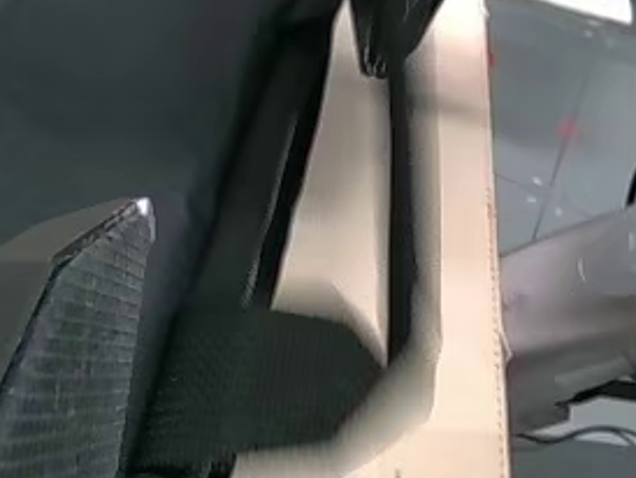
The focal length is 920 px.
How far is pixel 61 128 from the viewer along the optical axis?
0.899 ft

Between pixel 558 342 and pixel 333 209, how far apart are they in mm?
256

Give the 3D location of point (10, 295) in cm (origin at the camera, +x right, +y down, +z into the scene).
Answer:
(-2.5, 0.5, 7.6)

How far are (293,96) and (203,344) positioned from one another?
0.351ft

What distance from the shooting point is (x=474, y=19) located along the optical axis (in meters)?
0.38

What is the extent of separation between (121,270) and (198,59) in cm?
21.8

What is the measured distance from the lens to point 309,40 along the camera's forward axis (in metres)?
0.33

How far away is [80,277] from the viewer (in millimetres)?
84

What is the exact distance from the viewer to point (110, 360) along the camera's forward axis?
91mm

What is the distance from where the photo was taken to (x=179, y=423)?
22.8 cm

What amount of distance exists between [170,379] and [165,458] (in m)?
0.02

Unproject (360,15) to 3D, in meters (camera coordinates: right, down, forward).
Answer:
(0.014, -0.074, 0.296)

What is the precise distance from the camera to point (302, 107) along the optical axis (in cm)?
31.3

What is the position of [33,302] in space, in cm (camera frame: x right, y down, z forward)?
(-2.3, 0.5, 7.5)

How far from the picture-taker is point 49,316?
0.249ft

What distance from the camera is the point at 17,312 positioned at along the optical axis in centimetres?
7.4
